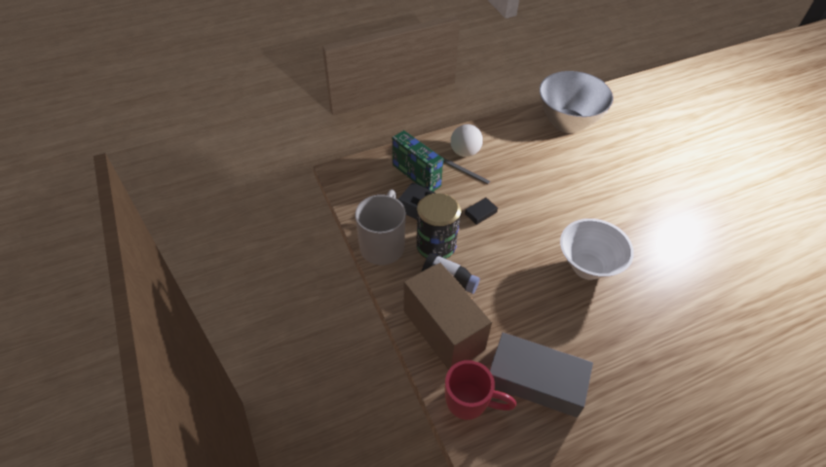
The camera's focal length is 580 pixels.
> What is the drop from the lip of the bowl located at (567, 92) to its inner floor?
Approx. 0.075 metres
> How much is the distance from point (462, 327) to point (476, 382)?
Approx. 0.098 metres
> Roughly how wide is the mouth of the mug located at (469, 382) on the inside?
Approx. 0.062 metres
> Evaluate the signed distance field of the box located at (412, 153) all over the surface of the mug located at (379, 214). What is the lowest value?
Approx. 0.086 metres
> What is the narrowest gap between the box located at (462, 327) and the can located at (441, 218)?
Approx. 0.065 metres
